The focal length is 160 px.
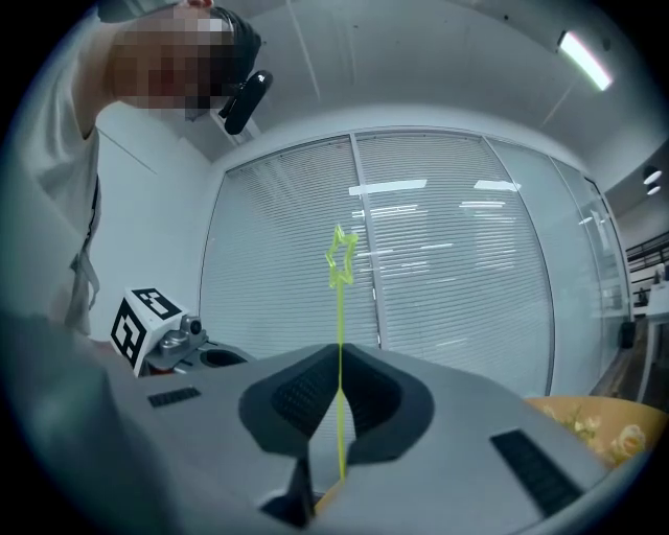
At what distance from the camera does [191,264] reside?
88.1cm

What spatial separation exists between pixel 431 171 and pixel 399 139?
1.150 feet

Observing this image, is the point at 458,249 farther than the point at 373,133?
No

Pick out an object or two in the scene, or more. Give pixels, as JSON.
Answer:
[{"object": "star stick", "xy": [339, 303]}]

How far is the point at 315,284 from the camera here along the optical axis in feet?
2.391

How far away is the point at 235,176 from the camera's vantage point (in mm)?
1029

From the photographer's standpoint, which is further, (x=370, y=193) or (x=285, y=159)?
(x=285, y=159)

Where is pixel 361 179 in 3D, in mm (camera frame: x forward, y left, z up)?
(824, -140, 492)

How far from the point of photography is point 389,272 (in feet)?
2.266

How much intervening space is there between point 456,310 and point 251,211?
1.241 meters

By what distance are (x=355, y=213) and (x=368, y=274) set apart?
0.318 metres

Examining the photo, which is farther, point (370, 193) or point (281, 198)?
point (281, 198)

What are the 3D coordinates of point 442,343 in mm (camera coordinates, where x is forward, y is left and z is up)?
(576, -465, -340)

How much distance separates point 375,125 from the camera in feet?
2.920

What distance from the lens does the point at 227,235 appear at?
0.890 m

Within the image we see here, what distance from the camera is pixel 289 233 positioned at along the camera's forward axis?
81.2 cm

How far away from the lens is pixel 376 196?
2.586 feet

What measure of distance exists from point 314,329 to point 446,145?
1.422 meters
